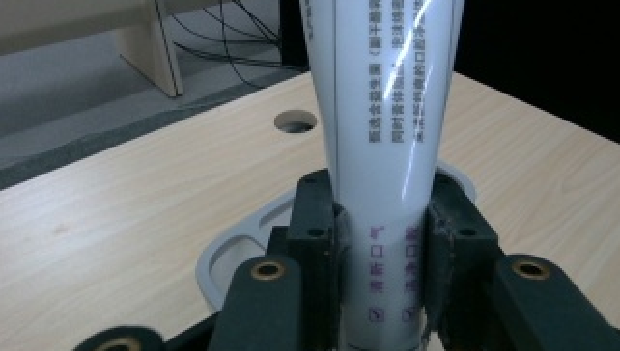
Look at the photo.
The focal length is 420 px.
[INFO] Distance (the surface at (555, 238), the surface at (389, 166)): 343 millimetres.
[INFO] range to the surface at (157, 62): 1684 millimetres.
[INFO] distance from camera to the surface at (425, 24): 75 millimetres.
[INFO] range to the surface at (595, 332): 53 millimetres.
